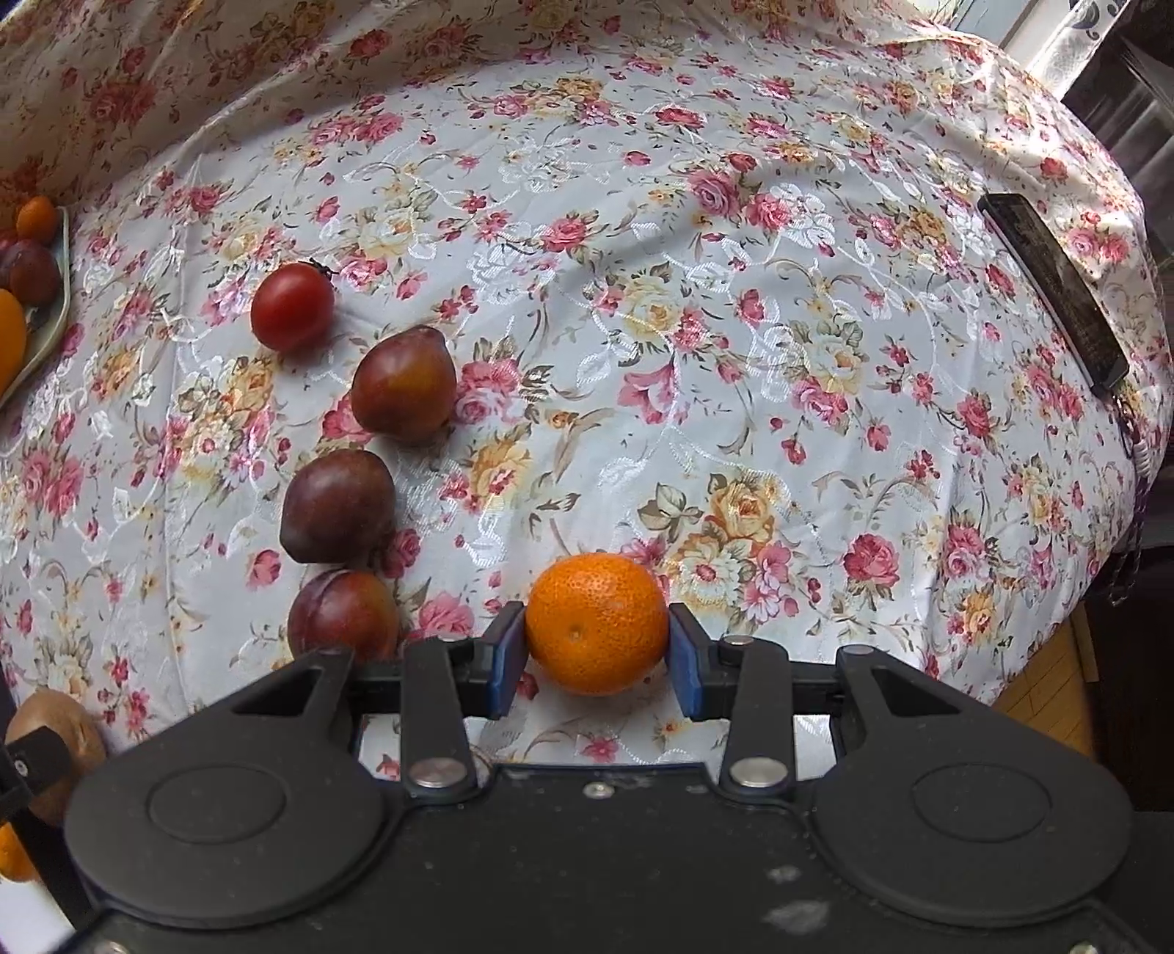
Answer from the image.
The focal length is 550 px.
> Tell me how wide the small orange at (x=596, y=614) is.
33 millimeters
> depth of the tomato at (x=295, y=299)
169 millimeters
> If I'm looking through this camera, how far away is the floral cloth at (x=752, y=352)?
211 millimeters
